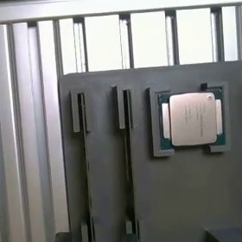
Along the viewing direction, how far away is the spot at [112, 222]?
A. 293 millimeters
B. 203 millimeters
A
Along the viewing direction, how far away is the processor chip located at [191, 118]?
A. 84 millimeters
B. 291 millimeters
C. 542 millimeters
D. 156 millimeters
B
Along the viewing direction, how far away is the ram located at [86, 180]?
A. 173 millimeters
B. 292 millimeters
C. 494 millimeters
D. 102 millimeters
B
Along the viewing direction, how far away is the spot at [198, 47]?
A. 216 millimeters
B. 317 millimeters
B
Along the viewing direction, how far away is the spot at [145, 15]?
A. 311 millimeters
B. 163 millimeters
A
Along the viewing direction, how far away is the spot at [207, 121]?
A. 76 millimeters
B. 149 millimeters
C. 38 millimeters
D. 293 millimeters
D
